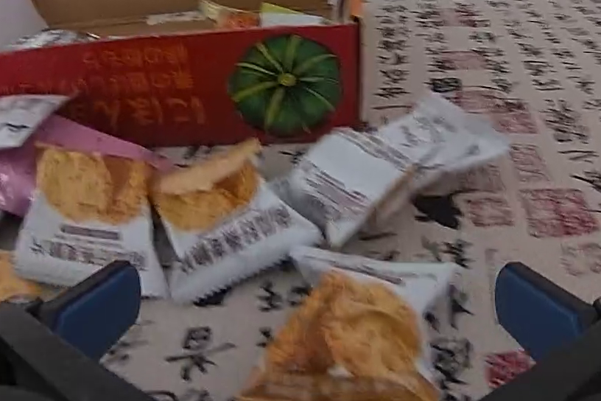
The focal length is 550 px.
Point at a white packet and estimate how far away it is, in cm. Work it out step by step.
Pixel: (348, 175)
Edge pixels: (309, 219), (386, 143)
Size in pixels = sqrt((386 - 309)^2 + (219 - 143)^2) = 108 px
Real size ≈ 4.8 cm
Depth = focal length * real size / size in pixels = 550 * 4.8 / 108 = 24.4 cm
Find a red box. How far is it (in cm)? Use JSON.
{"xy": [169, 82], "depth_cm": 27.8}
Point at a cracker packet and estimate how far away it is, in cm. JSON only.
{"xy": [230, 228], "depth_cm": 21.6}
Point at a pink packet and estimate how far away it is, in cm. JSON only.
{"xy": [1, 178], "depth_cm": 22.9}
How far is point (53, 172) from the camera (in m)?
0.218
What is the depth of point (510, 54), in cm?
39.0
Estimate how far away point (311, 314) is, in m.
0.169
